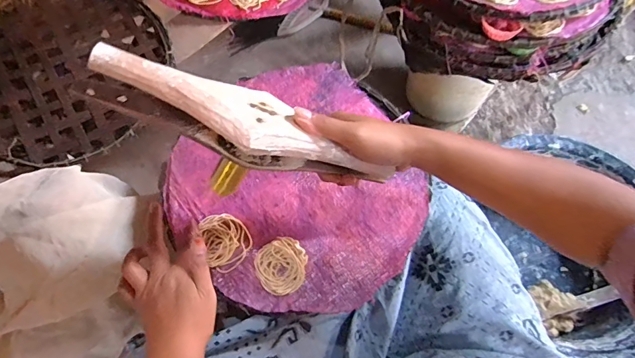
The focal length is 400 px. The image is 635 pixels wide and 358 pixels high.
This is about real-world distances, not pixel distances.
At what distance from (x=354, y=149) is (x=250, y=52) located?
0.877 meters

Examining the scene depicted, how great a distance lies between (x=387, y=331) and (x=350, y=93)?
340 millimetres

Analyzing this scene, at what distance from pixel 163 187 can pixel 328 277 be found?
24.7cm

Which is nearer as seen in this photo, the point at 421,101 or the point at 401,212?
the point at 401,212

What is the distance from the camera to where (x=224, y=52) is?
3.838ft

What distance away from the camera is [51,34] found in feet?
2.216

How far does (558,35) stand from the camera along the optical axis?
685mm

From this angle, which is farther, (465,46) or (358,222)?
(465,46)

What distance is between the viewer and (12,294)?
21.38 inches

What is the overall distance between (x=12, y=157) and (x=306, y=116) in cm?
48.3

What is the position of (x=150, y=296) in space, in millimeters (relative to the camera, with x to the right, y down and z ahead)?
(-174, 123, 412)

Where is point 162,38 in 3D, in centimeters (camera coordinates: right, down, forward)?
(-26.9, -24.4, 69.1)

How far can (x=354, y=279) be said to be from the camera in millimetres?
479

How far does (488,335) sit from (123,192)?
54.3 cm

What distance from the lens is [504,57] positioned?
2.303 ft

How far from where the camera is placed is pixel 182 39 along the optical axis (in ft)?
2.388

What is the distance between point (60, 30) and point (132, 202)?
36.1 cm

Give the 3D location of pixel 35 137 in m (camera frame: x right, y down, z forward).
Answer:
(-0.431, -0.063, 0.596)

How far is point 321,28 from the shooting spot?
3.952ft

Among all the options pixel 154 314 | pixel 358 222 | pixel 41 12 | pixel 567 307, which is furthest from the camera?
pixel 567 307

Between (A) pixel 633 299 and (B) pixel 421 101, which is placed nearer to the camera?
(A) pixel 633 299

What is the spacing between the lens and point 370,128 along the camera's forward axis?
0.385 meters

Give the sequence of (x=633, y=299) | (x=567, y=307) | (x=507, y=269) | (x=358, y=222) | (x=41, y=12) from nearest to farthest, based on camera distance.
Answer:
(x=633, y=299)
(x=358, y=222)
(x=507, y=269)
(x=41, y=12)
(x=567, y=307)
